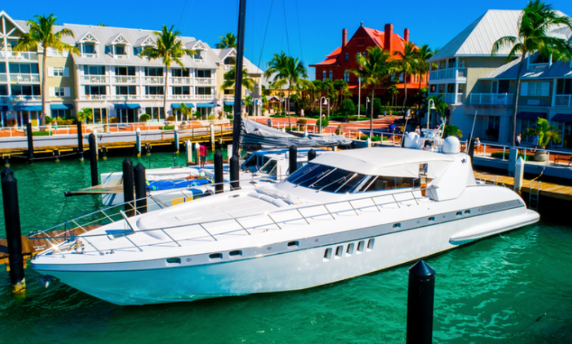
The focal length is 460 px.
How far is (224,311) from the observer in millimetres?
10234

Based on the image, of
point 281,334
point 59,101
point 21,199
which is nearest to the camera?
point 281,334

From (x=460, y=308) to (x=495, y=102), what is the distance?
2465cm

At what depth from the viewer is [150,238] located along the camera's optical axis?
397 inches

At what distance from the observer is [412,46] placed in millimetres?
50625

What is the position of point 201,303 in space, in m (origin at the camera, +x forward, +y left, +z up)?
(10.40, 1.90, -2.94)

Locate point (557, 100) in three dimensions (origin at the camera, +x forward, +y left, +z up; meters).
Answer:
(28.03, -16.44, 4.35)

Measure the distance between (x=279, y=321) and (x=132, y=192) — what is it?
23.1 feet

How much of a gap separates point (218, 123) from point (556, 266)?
35.0 m

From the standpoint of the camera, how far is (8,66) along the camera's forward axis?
4334cm

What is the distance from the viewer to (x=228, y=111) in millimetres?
55375

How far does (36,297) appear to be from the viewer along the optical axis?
10984mm

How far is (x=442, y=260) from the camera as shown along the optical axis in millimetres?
13125

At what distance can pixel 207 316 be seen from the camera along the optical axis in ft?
33.0

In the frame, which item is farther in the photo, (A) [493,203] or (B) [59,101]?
(B) [59,101]

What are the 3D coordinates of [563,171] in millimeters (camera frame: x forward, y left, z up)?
(18391, -11014, 32)

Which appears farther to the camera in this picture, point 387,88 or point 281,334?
point 387,88

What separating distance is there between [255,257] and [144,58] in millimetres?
44875

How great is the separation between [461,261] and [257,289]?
6.30 meters

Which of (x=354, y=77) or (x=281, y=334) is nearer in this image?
(x=281, y=334)

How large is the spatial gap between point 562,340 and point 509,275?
3.21m

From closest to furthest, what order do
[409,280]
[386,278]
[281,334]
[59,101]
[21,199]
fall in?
[409,280], [281,334], [386,278], [21,199], [59,101]

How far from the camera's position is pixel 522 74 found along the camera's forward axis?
3058 cm
